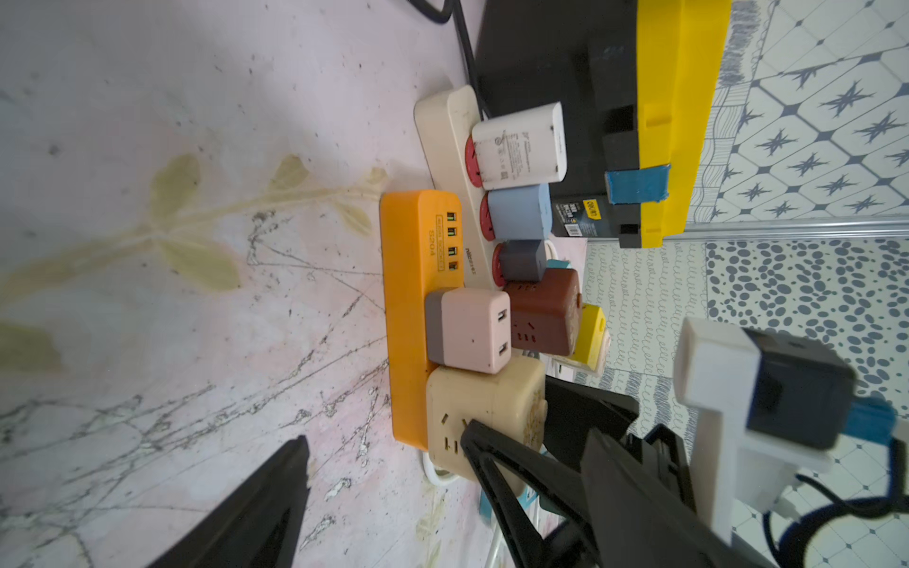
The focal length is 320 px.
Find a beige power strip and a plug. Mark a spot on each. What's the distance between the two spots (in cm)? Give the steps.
Beige power strip: pixel (446, 115), depth: about 21.4 cm
Plug: pixel (468, 314), depth: about 17.2 cm
Difference across the image: about 12.1 cm
Depth difference = 21.4 - 17.2 = 4.2 cm
Straight-line distance = sqrt(difference across the image^2 + depth difference^2) = sqrt(12.1^2 + 4.2^2) = 12.8 cm
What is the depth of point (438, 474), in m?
0.264
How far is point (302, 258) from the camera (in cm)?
15.7
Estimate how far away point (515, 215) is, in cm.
25.1
